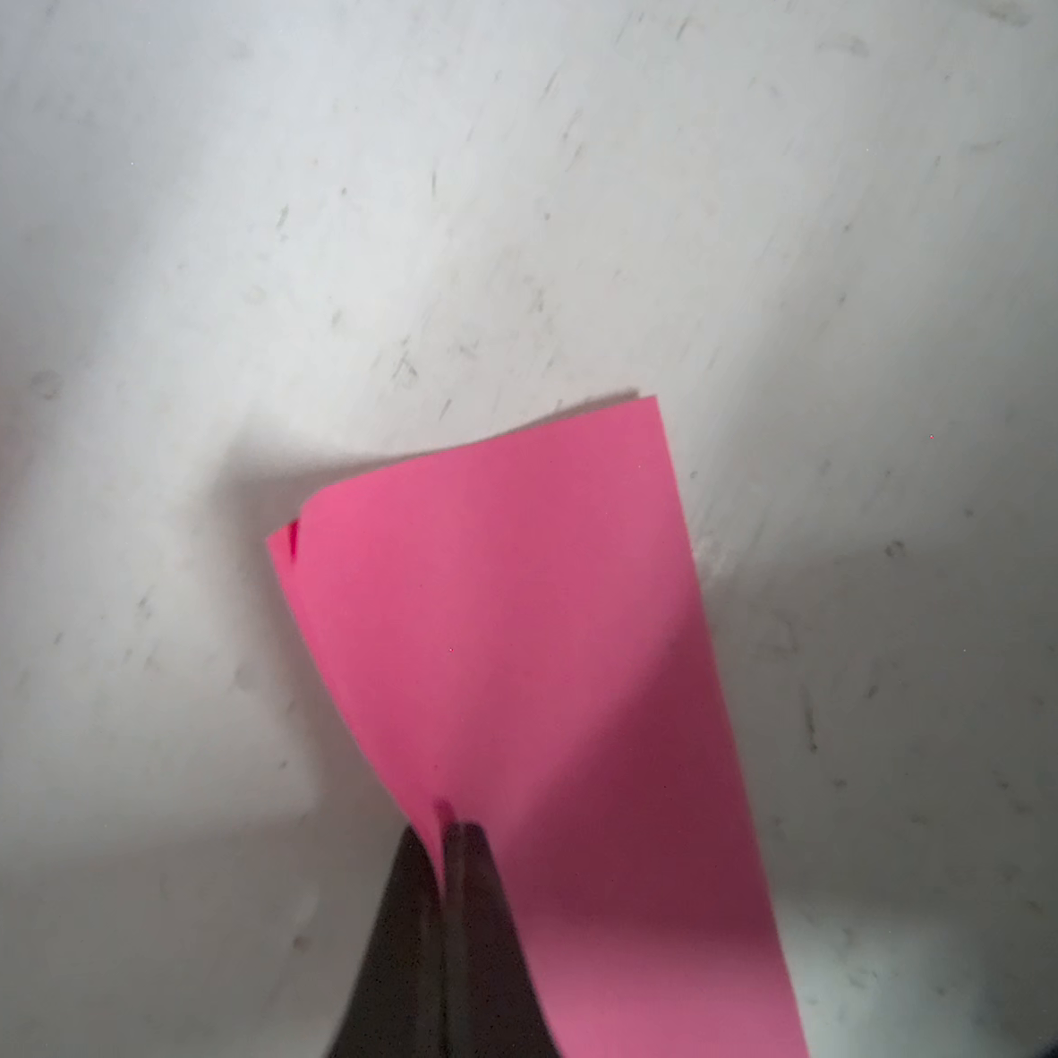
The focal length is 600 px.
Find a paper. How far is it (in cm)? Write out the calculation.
Location: (493, 590)
Edges: (400, 804), (729, 726)
Size in pixels = sqrt((729 - 400)^2 + (804 - 726)^2) = 338 px
True size ≈ 5.3 cm
Depth = focal length * true size / size in pixels = 600 * 5.3 / 338 = 9.4 cm
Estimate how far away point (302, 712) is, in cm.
8.8
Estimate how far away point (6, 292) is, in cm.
8.0
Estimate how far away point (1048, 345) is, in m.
0.10
